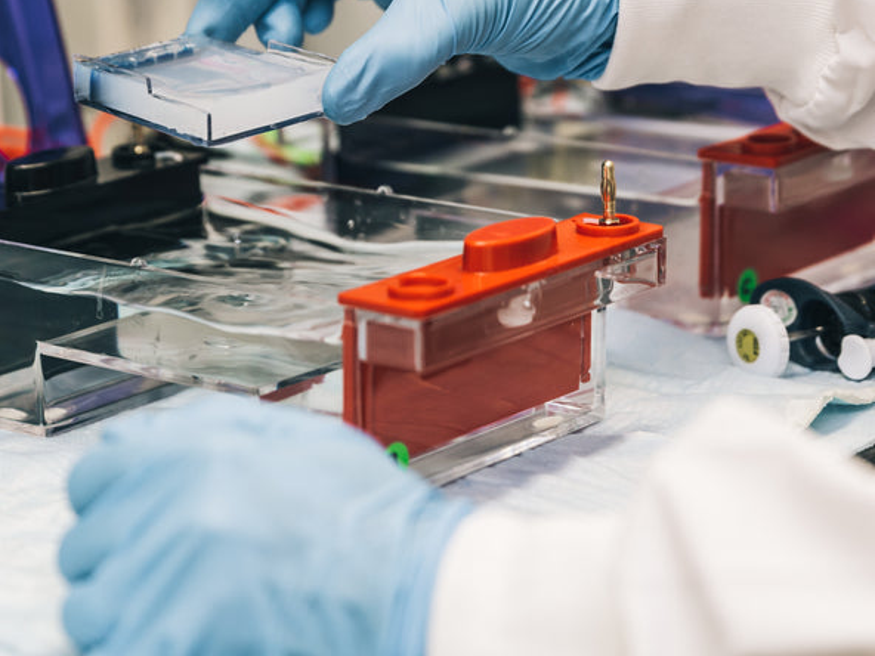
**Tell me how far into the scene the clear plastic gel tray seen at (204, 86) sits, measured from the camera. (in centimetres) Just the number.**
80.1

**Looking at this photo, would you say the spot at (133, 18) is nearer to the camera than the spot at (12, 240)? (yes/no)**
no

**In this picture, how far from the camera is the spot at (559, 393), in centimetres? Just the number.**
78.9

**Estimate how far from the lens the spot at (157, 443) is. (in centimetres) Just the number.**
67.1

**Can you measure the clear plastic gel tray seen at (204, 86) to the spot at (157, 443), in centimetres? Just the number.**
16.7

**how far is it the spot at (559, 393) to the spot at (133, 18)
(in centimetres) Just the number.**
40.7

